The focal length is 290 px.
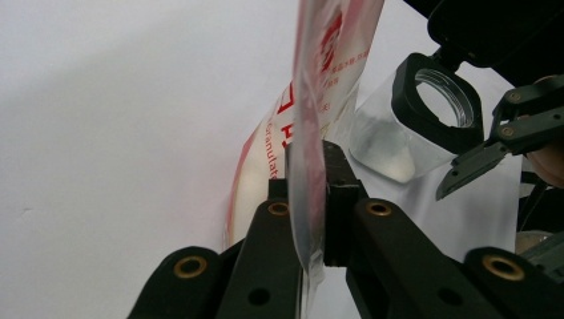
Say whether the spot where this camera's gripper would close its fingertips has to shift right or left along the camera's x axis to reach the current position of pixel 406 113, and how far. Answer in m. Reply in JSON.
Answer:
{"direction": "right", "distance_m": 0.078}

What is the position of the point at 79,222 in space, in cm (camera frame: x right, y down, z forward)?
(-12.1, 3.8, 17.1)

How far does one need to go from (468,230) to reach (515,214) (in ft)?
0.269

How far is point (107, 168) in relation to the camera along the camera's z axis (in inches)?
7.47

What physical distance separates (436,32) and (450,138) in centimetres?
9.3

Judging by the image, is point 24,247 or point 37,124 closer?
point 24,247

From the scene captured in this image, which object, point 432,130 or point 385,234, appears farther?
point 432,130

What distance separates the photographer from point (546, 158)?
0.635 ft

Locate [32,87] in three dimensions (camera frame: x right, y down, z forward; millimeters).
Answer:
(-171, -50, 196)

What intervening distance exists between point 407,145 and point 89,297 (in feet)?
0.763

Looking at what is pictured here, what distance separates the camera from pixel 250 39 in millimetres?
291

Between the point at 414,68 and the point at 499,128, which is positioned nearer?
the point at 499,128

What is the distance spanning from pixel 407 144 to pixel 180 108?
0.181 metres

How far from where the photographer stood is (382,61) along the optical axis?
35.3 centimetres

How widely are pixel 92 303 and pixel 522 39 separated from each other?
1.115 ft

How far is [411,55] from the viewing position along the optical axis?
0.230 meters

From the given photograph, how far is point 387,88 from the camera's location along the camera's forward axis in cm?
24.2

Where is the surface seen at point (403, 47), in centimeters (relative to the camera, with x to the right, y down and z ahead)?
(16.2, -15.0, 38.3)

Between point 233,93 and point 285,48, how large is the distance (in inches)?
3.53

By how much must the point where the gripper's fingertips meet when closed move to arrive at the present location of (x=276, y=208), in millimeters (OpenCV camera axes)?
(-12, 11, -32)

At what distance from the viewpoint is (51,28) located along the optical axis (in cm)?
21.9

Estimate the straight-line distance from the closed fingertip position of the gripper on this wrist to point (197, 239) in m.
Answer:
0.115

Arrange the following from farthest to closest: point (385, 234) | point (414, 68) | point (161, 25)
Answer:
point (161, 25)
point (414, 68)
point (385, 234)

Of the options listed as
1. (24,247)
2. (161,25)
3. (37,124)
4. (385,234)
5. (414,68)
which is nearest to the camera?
(385,234)

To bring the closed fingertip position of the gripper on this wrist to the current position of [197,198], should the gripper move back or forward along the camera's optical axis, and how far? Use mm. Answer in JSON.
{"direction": "forward", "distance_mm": 91}

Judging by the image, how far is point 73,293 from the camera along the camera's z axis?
0.156 metres

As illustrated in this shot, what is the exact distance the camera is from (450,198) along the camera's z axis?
0.293 metres
